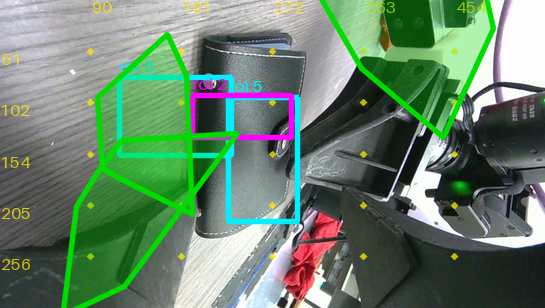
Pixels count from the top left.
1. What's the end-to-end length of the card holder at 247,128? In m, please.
0.117 m
